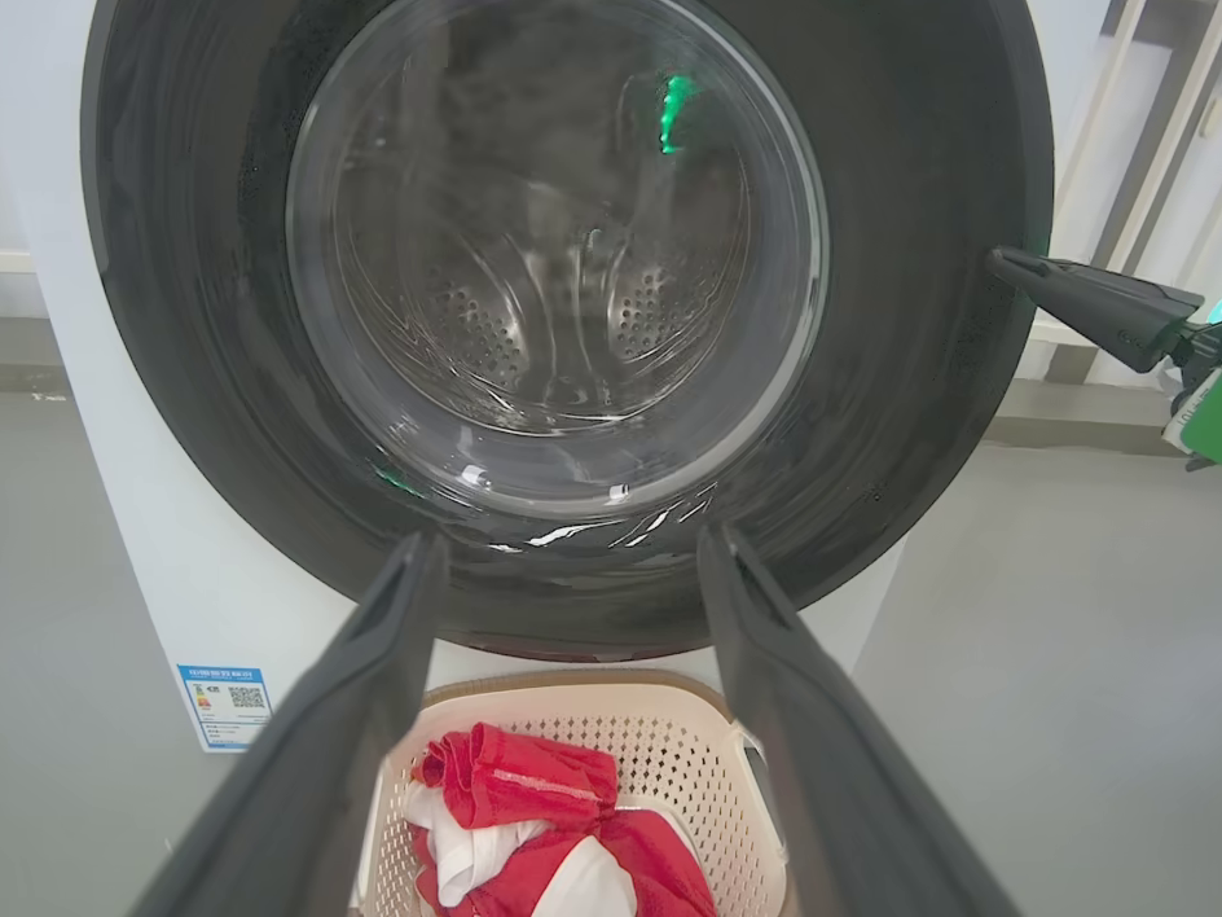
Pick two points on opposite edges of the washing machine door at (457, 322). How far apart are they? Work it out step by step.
Physical span ≈ 49.2 cm
Edge pixels: (115, 322), (1031, 322)
Span in pixels = 1031 − 115 = 916 px
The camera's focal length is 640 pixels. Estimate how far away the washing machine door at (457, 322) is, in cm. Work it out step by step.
Distance = focal length × physical span / span in pixels = 640 × 49.2 / 916 = 34.4 cm
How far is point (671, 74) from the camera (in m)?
0.34
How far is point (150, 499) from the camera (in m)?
0.43
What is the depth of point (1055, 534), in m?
1.09
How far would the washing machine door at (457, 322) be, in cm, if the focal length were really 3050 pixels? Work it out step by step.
Distance = focal length × physical span / span in pixels = 3050 × 49.2 / 916 = 163.8 cm
